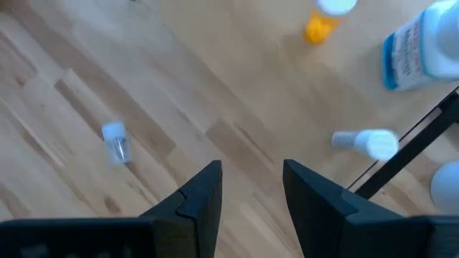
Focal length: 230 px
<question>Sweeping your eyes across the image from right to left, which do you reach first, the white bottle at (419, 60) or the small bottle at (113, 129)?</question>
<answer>The white bottle</answer>
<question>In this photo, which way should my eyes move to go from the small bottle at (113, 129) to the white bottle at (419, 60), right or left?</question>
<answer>Right</answer>
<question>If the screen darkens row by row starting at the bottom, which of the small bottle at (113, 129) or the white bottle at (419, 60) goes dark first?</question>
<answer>The small bottle</answer>
